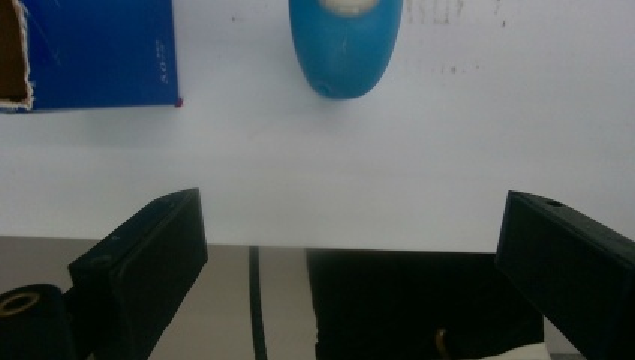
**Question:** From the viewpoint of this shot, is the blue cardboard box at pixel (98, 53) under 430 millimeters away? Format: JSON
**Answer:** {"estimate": true}

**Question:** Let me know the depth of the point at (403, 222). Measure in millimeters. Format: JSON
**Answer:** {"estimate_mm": 341}

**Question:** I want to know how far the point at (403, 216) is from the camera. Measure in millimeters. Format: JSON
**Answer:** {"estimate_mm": 340}

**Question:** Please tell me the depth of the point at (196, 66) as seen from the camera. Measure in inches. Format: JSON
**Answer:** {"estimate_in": 11.9}

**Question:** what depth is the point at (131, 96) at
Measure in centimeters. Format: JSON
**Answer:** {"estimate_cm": 22.4}

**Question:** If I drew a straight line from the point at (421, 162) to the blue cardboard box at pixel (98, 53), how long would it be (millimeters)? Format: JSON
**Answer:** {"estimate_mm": 279}

